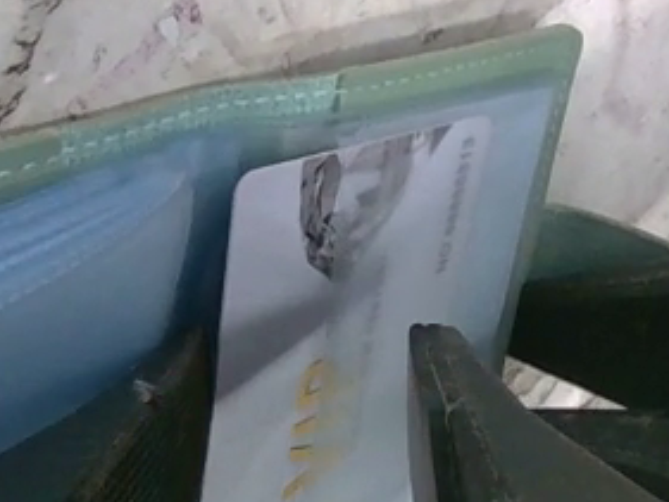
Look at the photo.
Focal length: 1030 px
I'd like the distance from the camera to the spot at pixel column 301, row 262. Measure in centimetres. Leave out the unit. Answer: 14.9
What depth does the camera see the spot at pixel column 536, row 222 at? Measure in centimetres. Leave out the unit. Answer: 19.7
Say the depth of the spot at pixel column 613, row 191. Measure in centimetres. Leave out the unit. Answer: 24.2
